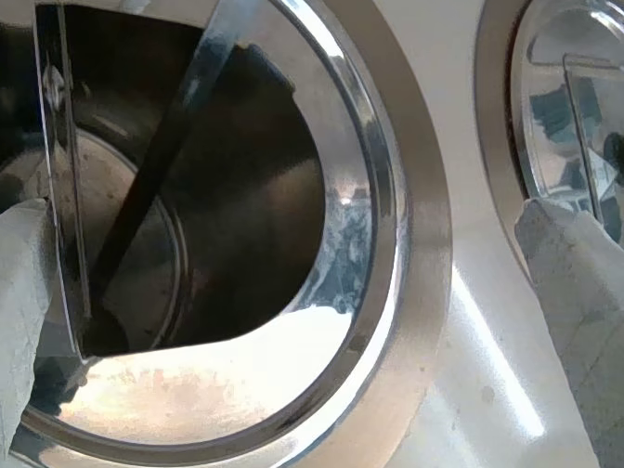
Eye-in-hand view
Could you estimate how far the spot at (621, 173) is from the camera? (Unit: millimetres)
Its depth is about 471 millimetres.
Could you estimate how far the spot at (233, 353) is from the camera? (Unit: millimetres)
Its depth is about 242 millimetres.
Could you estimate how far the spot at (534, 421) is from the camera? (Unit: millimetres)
Its depth is about 360 millimetres.
